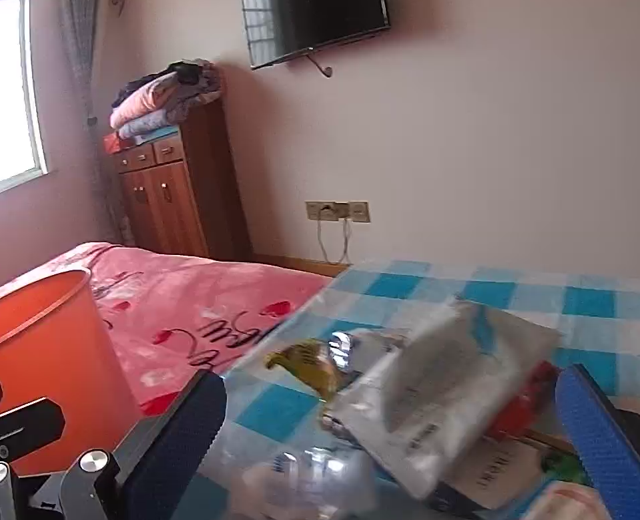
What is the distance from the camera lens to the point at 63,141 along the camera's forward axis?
7.548ft

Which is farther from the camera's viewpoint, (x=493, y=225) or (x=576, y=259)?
(x=493, y=225)

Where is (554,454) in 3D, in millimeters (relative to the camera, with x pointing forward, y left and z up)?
(194, -133, -118)

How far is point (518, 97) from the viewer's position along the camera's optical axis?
3.856ft

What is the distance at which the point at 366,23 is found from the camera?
1304mm

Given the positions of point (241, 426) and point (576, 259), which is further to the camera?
point (576, 259)

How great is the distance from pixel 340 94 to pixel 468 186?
2.124 ft

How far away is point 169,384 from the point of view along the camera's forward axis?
57.5cm

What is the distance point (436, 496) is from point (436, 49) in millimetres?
1442

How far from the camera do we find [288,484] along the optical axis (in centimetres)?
22.8

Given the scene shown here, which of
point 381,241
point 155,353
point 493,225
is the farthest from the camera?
point 381,241

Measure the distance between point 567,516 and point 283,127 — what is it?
1890mm

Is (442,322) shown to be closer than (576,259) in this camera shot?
Yes

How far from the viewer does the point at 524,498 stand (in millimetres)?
169

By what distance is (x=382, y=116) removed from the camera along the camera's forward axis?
60.11 inches

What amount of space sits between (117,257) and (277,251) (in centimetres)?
106.0

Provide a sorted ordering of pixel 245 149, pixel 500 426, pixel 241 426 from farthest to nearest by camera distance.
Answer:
1. pixel 245 149
2. pixel 241 426
3. pixel 500 426

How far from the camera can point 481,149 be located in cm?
133.6

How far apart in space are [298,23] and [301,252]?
1115mm

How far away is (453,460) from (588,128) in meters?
1.290

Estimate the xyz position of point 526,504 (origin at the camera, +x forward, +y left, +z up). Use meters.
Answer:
(0.165, -0.100, -0.128)

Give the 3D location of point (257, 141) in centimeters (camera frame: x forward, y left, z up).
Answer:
(200.0, 32.8, 59.0)

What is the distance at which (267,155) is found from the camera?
1.988m
